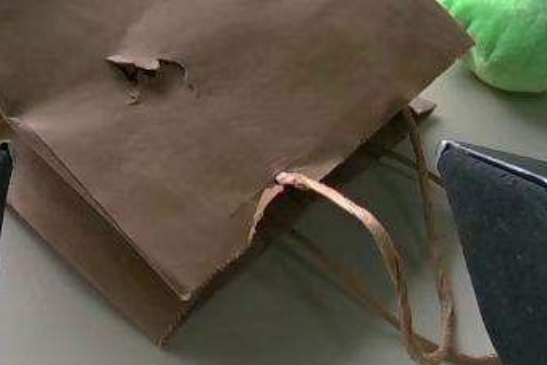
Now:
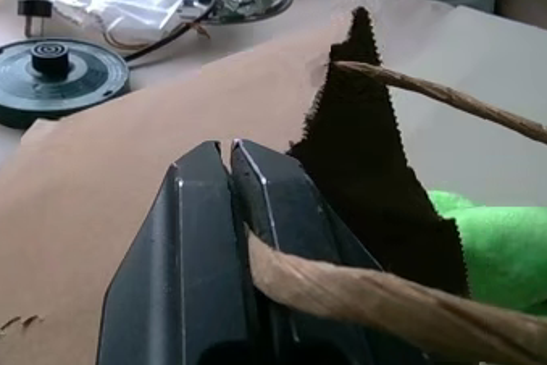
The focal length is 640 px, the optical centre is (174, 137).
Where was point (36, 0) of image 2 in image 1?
out of view
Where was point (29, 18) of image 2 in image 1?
out of view
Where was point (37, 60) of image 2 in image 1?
out of view
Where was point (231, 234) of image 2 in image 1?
on the gripper
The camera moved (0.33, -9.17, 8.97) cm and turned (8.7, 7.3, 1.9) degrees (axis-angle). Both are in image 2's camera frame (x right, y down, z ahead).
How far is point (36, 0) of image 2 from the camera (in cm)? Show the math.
Same point in image 1: out of view, so can't triangulate
Estimated depth ≈ 53.7 cm
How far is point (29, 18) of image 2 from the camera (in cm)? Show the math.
Same point in image 1: out of view, so can't triangulate
Estimated depth ≈ 54.3 cm
